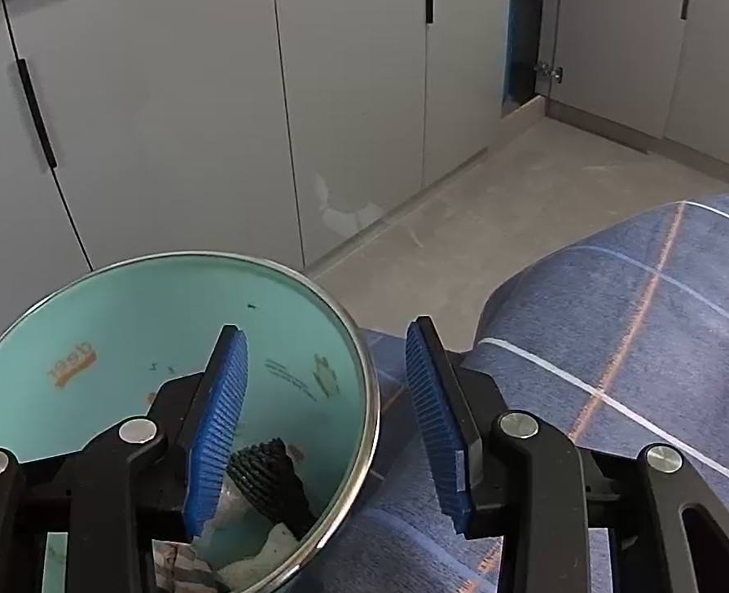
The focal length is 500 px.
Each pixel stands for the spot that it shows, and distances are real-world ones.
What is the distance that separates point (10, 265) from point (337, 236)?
0.688 metres

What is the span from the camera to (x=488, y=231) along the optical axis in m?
1.272

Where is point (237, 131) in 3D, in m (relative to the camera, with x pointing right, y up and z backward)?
(-0.201, 0.258, -0.747)

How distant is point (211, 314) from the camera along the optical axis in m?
0.320

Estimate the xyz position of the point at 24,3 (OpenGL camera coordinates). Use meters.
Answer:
(-0.387, 0.319, -0.402)

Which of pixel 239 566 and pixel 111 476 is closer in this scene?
pixel 111 476

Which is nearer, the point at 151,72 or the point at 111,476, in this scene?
the point at 111,476

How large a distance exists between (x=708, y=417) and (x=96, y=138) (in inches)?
27.18

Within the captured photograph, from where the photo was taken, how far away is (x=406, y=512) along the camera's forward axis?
0.542 ft

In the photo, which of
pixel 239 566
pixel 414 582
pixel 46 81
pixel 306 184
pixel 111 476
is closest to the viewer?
pixel 111 476

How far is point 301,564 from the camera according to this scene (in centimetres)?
16.3

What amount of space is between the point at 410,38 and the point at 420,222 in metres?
0.487

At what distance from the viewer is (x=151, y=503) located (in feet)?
0.224

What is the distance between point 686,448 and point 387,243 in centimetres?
108.0

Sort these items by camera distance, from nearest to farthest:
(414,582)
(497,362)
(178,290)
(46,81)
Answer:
(414,582)
(497,362)
(178,290)
(46,81)

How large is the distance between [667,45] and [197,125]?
1.486 m

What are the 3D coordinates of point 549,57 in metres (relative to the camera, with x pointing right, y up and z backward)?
(0.695, 0.836, -1.594)

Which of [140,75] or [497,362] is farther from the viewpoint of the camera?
[140,75]

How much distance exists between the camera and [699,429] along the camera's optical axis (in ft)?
0.594

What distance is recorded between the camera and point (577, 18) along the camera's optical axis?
1.431 metres

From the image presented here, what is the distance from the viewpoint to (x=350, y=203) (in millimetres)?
1072

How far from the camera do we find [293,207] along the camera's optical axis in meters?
0.937

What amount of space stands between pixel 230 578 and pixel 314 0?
797 mm
